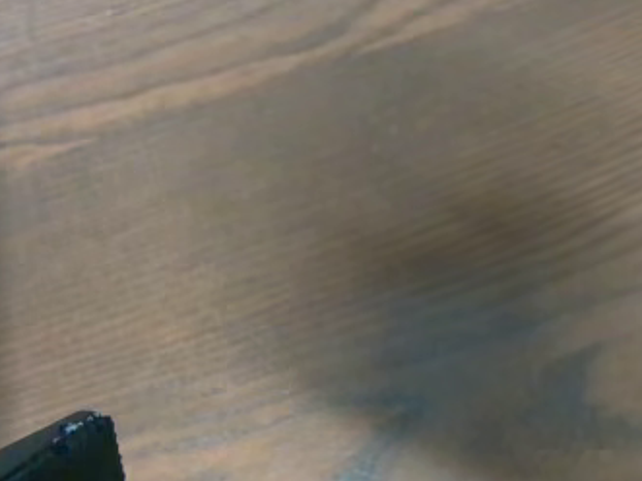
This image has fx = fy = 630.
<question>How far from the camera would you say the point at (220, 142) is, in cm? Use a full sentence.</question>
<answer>The point at (220, 142) sits 32.1 centimeters from the camera.</answer>
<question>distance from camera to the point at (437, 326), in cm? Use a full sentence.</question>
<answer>In this image, the depth of the point at (437, 326) is roughly 25.9 centimeters.</answer>
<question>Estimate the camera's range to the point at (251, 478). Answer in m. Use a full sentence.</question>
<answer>Along the camera's viewing axis, the point at (251, 478) is 0.250 meters out.</answer>
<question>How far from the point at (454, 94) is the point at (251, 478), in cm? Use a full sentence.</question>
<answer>The point at (454, 94) lies at a distance from the point at (251, 478) of about 19.6 centimeters.</answer>
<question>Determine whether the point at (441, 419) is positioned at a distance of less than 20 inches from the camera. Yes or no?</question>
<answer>Yes.</answer>
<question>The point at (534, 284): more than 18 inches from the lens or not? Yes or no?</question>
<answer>No.</answer>
